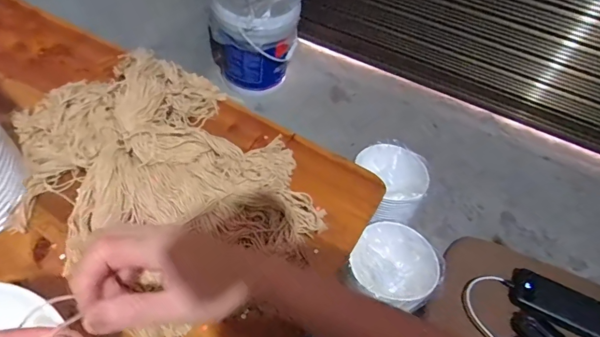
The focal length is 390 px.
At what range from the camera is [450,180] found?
1.437 metres

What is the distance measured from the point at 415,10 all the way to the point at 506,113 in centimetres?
56.3

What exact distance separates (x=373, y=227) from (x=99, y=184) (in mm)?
503

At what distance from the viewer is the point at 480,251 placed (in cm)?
82.0

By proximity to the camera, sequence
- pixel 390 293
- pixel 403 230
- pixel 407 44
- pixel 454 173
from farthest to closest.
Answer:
pixel 407 44
pixel 454 173
pixel 403 230
pixel 390 293

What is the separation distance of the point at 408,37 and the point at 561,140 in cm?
71.4

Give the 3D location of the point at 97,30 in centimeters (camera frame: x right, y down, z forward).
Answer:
(-60.9, -41.5, 116.7)

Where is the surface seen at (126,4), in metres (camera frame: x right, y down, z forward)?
(-0.544, -0.515, 1.216)

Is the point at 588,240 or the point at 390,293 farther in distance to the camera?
the point at 588,240

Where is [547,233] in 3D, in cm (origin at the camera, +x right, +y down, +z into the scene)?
(84.3, 22.4, 131.2)

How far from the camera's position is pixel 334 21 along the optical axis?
5.682 feet

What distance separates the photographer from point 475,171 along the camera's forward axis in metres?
1.496

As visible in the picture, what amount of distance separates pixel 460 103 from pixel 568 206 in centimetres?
56.6

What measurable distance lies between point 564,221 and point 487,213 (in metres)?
0.332

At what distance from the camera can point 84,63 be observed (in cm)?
59.3

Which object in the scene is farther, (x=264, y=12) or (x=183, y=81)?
(x=264, y=12)

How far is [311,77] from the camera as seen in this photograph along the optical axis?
5.940 ft

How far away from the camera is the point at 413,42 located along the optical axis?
5.257 ft

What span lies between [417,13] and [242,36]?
0.686m

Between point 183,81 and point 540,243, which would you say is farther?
point 540,243

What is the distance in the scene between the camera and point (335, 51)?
1.792 metres

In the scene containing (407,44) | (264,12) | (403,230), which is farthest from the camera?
(407,44)

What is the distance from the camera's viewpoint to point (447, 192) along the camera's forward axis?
1.389 m
